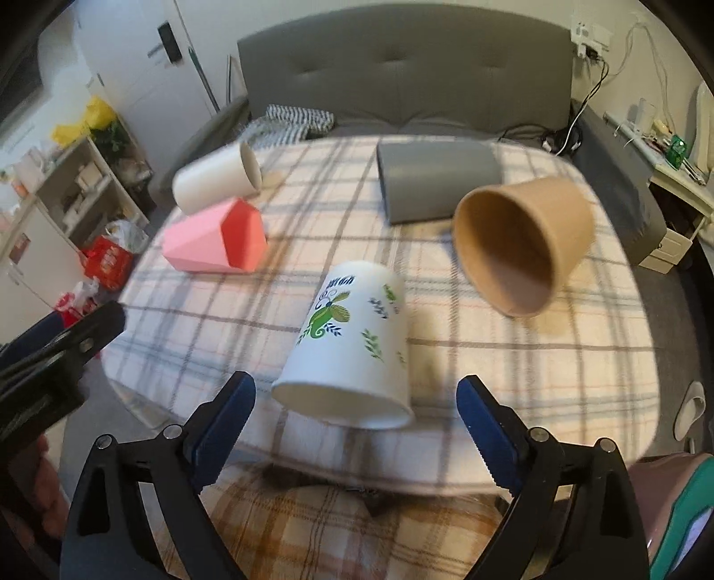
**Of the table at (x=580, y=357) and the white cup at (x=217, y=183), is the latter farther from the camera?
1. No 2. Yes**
2

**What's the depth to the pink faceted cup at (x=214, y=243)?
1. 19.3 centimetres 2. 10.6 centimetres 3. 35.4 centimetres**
1

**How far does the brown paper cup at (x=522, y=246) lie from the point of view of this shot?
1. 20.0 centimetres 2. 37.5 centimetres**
1

